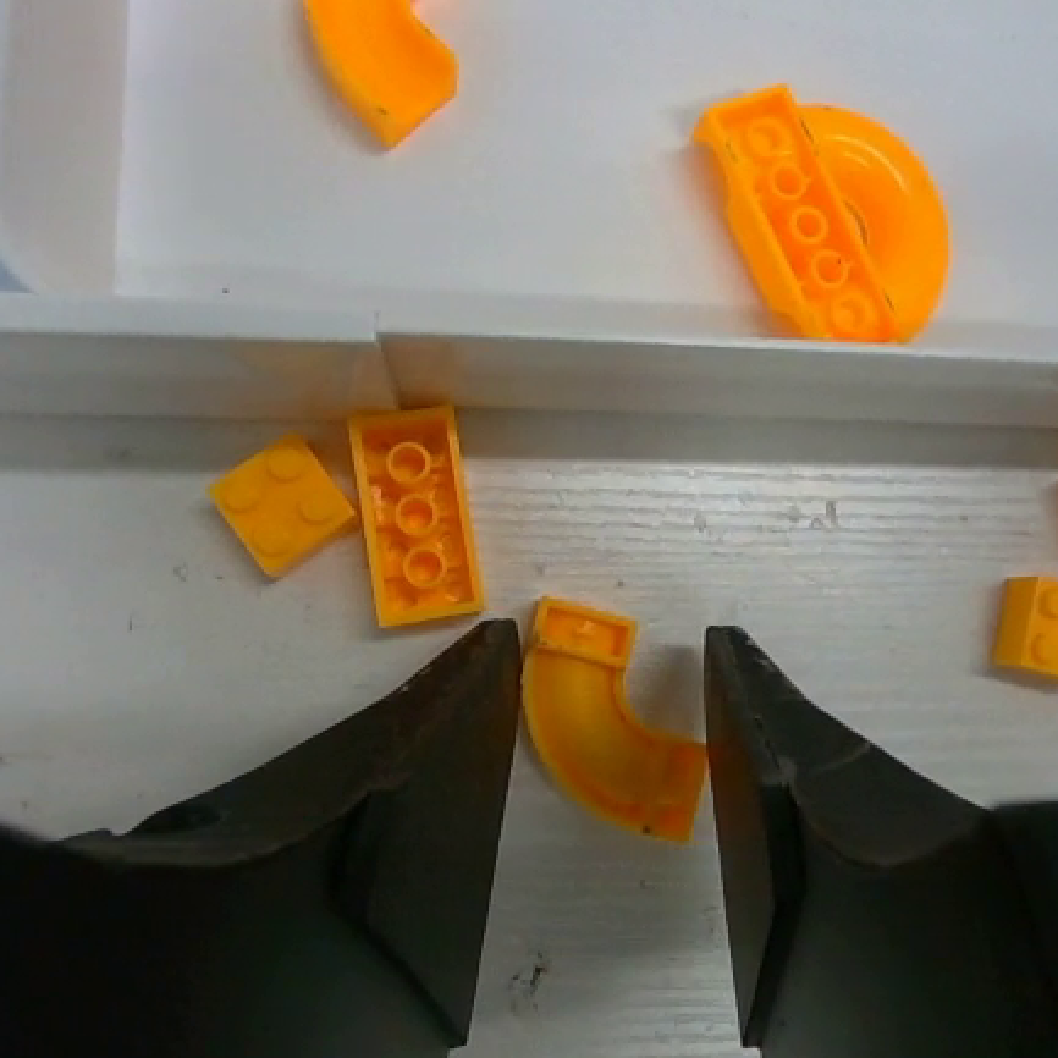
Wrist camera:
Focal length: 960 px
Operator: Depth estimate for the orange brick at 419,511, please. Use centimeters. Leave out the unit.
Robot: 14.8
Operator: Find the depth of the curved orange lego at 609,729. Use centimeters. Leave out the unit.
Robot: 15.4
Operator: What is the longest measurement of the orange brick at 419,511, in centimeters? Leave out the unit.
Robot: 3.2
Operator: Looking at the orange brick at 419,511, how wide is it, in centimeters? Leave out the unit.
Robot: 1.6
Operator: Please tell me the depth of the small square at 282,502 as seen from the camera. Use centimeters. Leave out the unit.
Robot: 14.3
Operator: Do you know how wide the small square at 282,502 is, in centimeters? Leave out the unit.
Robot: 1.6
